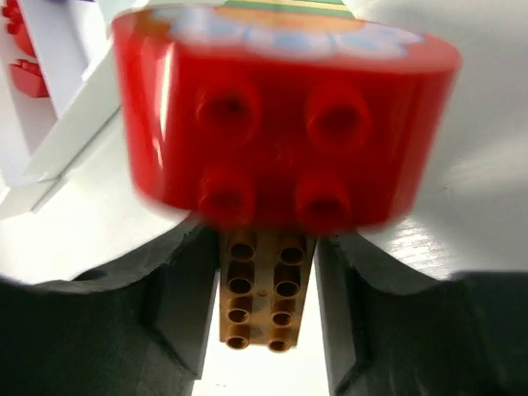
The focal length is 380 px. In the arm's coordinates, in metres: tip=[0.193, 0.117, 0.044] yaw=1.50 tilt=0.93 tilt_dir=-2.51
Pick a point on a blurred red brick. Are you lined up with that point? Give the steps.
Blurred red brick: pixel (284, 115)
Spot straight below the gripper: (324, 188)
Offset right in the image ≈ 0.047 m (as if seen from straight overhead; perspective puts the point's pixel left of the landing spot)
Offset up in the image ≈ 0.042 m
Image right, in the arm's axes = (cos(yaw), sin(yaw)) = (cos(1.50), sin(1.50)) = (0.071, 0.997)
Image up, in the arm's axes = (-sin(yaw), cos(yaw)) = (-0.997, 0.071)
Move = offset right × image right + offset up × image up = 0.047 × (0.071, 0.997) + 0.042 × (-0.997, 0.071) = (-0.039, 0.050) m
Target = tip + move = (0.193, 0.117) + (-0.039, 0.050) = (0.154, 0.167) m
Distance to move = √((-0.039)² + 0.050²) = 0.063 m
Lined up (within 0.02 m)? 0.063 ≥ 0.02, so no
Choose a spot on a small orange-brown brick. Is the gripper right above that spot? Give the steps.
Small orange-brown brick: pixel (260, 294)
Spot straight below the gripper: (324, 188)
Offset right in the image ≈ 0.015 m (as if seen from straight overhead; perspective puts the point's pixel left of the landing spot)
Offset up in the image ≈ -0.023 m
Image right, in the arm's axes = (cos(yaw), sin(yaw)) = (cos(1.50), sin(1.50)) = (0.071, 0.997)
Image up, in the arm's axes = (-sin(yaw), cos(yaw)) = (-0.997, 0.071)
Move = offset right × image right + offset up × image up = 0.015 × (0.071, 0.997) + (-0.023) × (-0.997, 0.071) = (0.024, 0.013) m
Target = tip + move = (0.193, 0.117) + (0.024, 0.013) = (0.217, 0.130) m
Distance to move = √(0.024² + 0.013²) = 0.027 m
Lined up (within 0.02 m)? 0.027 ≥ 0.02, so no
